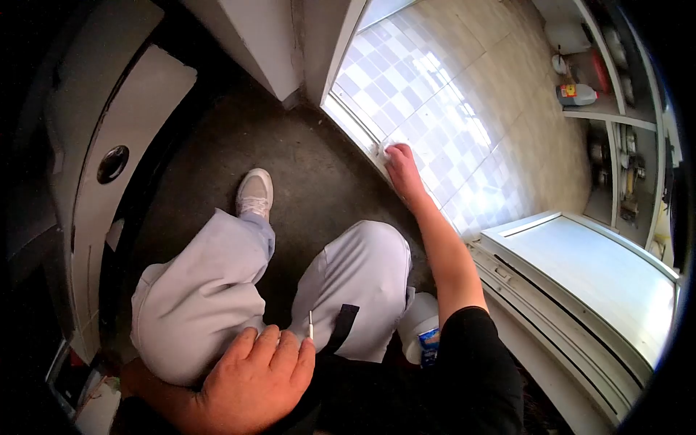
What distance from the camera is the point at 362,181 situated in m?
0.63

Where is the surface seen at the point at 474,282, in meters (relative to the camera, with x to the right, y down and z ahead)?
(0.222, 0.112, 0.331)

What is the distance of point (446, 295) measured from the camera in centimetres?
35.9

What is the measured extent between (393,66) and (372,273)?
1.914ft

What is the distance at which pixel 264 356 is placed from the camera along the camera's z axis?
17.5cm

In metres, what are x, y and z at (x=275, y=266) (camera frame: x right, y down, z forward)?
(-0.228, 0.155, 0.677)

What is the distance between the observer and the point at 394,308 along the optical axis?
0.36m

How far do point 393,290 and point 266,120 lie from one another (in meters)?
0.52

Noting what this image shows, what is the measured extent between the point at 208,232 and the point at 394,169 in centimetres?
43.4

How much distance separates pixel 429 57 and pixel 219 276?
0.78 meters

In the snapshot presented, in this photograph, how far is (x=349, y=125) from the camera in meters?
0.53

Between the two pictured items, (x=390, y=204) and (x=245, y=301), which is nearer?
(x=245, y=301)

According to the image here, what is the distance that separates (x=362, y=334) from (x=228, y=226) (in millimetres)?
279

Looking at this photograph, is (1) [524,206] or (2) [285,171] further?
(1) [524,206]

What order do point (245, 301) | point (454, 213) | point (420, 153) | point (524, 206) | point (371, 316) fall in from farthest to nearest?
1. point (524, 206)
2. point (454, 213)
3. point (420, 153)
4. point (371, 316)
5. point (245, 301)

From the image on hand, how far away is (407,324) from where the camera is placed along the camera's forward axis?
0.66 metres

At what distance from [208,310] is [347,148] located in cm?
52.8

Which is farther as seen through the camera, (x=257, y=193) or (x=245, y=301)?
(x=257, y=193)

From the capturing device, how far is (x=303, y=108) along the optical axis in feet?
1.78

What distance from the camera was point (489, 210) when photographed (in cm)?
75.4

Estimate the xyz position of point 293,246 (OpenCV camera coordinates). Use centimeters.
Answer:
(-16.0, 8.6, 65.8)

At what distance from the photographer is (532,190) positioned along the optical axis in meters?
0.79

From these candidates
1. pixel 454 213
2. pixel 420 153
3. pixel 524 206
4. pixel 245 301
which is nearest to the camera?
pixel 245 301
